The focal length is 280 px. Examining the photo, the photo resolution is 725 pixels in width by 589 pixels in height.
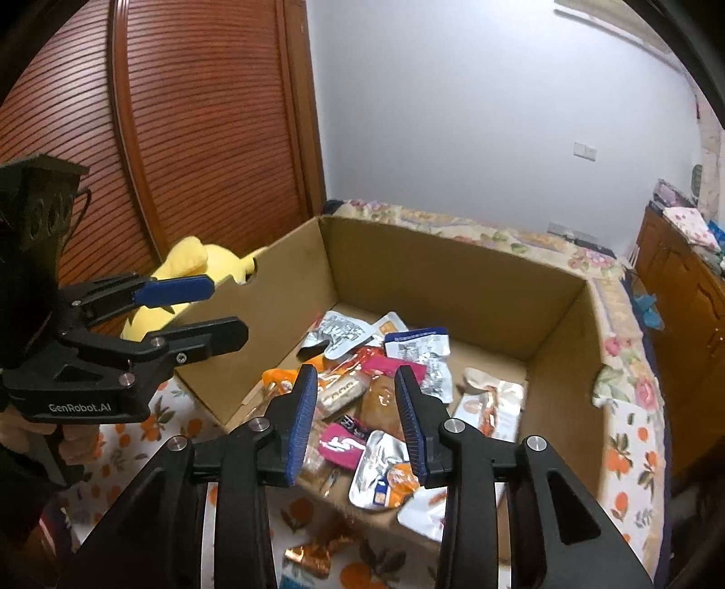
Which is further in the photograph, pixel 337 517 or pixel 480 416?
pixel 480 416

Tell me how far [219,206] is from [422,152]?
1.48 metres

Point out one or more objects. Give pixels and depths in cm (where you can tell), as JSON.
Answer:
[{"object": "loose orange-foil snack", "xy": [313, 552]}, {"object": "open cardboard box", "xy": [458, 276], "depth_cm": 26.9}]

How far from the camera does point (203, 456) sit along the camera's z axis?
6.6cm

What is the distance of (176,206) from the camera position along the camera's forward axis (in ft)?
2.22

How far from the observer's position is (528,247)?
3.295 feet

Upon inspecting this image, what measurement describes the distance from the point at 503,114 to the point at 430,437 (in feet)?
6.41

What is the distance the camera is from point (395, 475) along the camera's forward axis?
186mm

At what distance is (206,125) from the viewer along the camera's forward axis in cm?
66.5

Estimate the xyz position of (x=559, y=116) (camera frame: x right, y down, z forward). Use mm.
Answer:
(1278, -1146, 1092)

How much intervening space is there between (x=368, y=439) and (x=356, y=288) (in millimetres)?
195

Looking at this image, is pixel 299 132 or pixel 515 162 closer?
pixel 299 132

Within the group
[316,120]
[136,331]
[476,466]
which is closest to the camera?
[476,466]

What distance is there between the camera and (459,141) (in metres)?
1.56

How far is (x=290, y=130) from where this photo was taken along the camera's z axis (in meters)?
1.00

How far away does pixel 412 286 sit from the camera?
1.005 ft

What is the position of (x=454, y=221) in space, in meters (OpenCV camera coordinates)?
(0.458, -0.361, 1.191)

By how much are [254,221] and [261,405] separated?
89.5 cm
